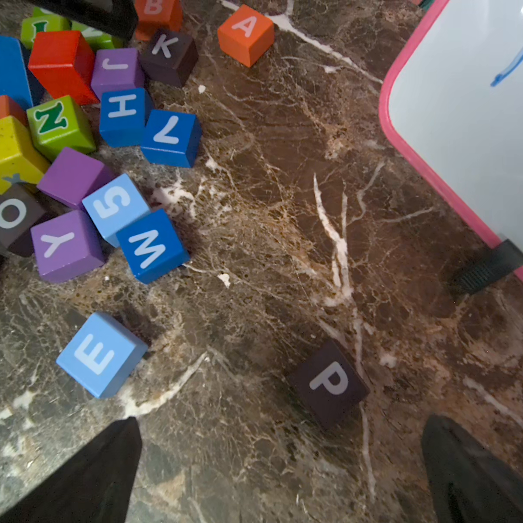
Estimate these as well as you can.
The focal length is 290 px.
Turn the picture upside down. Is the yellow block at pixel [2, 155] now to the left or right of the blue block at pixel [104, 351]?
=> right
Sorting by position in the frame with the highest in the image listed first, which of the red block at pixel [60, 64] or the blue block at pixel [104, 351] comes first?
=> the red block
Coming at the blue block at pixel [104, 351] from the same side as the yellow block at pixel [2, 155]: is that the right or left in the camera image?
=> left
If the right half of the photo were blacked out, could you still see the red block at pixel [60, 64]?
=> yes
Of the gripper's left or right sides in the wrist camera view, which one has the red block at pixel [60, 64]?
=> left
